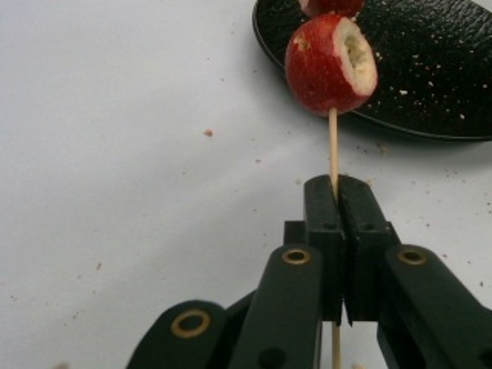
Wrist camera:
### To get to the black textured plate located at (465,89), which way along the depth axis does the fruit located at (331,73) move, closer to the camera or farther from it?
farther

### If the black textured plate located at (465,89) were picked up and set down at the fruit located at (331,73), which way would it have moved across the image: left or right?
left

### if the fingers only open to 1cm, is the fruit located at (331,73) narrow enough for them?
no

